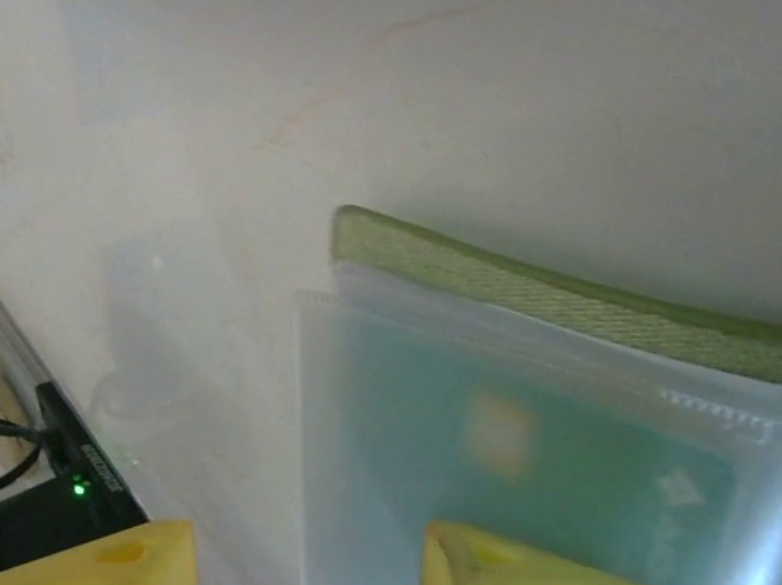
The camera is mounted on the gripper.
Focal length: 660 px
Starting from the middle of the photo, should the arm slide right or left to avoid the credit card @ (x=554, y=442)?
left
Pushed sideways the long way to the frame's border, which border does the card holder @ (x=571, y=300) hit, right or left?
left
